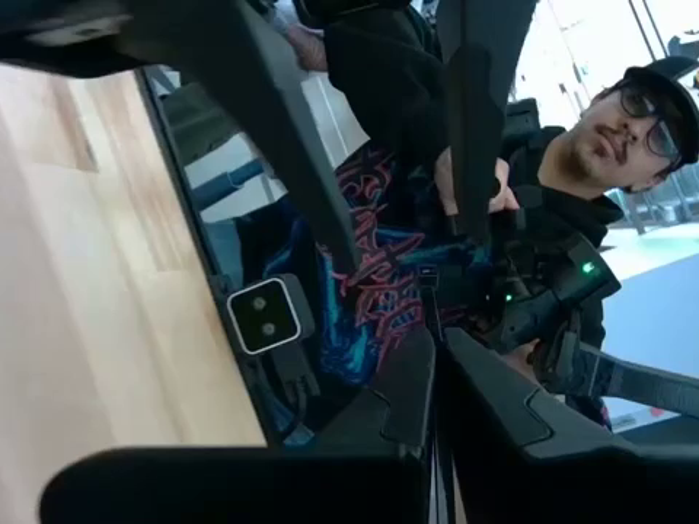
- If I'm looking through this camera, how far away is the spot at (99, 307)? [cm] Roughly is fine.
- approximately 26cm
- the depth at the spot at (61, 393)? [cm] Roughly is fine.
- approximately 22cm
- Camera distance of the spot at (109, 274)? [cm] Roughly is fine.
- approximately 27cm
